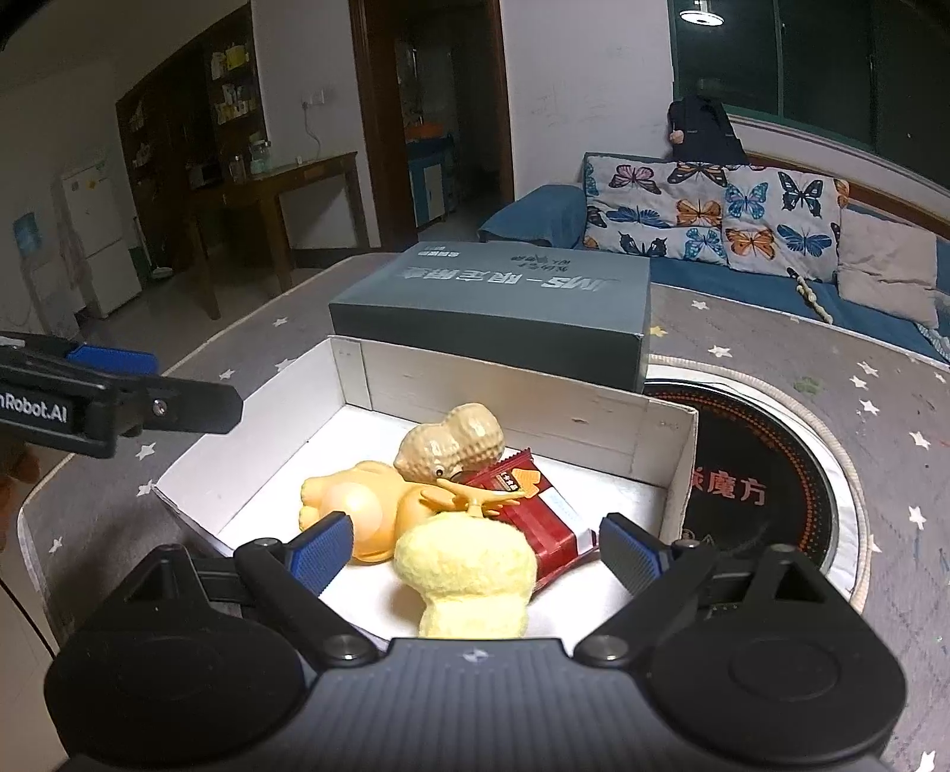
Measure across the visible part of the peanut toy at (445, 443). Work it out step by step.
Real span ≈ 3.4 cm
Opposite edges: (436, 422), (458, 473)
Apparent span = √((458 - 436)² + (473 - 422)²) = 56 px
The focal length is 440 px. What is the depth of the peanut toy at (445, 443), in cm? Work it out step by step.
Depth = focal length × real span / apparent span = 440 × 3.4 / 56 = 26.7 cm
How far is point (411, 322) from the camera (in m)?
0.356
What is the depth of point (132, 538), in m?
0.255
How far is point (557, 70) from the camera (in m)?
1.540
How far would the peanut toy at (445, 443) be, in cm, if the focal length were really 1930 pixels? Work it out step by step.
Depth = focal length × real span / apparent span = 1930 × 3.4 / 56 = 117.2 cm
